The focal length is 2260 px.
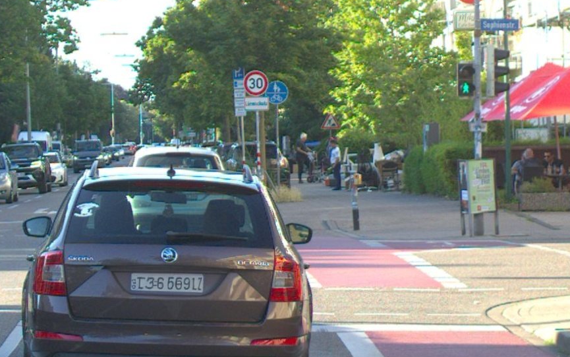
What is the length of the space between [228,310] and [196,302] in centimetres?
18

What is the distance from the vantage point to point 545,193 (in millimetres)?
46329

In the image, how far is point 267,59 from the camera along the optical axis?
57.7 m

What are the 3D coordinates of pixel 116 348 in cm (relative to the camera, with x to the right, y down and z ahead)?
(-92, 93, 1240)

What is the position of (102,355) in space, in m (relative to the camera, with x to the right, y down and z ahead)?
(-1.00, 0.97, 12.38)

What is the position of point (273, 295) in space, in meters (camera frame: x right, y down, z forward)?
(-0.06, 0.64, 12.49)

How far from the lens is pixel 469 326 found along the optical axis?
794 inches

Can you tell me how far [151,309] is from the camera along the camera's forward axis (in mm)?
12440

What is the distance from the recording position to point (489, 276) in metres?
26.0

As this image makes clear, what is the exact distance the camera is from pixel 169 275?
40.8 ft

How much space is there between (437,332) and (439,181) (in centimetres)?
3894

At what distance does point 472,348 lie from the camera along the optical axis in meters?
18.4

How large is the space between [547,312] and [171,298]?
9807 millimetres

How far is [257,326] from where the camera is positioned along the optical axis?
12.5m

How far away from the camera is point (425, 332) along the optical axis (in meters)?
19.6

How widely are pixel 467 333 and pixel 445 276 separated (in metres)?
6.32

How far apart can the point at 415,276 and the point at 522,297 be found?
2.84 metres
